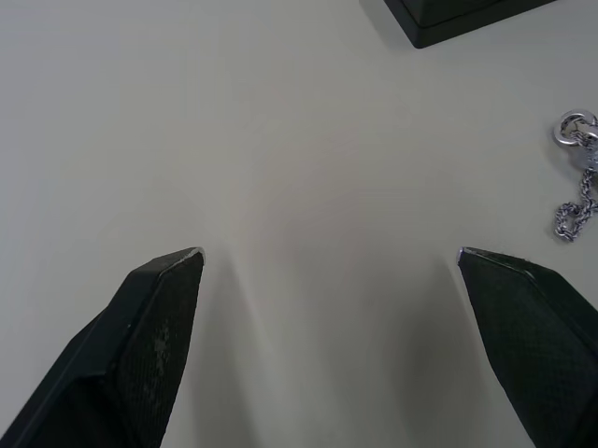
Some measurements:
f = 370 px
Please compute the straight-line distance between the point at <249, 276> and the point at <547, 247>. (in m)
~0.092 m

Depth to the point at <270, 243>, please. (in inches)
~4.8 in

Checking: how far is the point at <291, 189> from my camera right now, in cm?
~12.8 cm

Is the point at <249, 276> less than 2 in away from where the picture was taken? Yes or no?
no

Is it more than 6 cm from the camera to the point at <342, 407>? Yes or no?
yes

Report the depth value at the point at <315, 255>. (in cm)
~11.8 cm

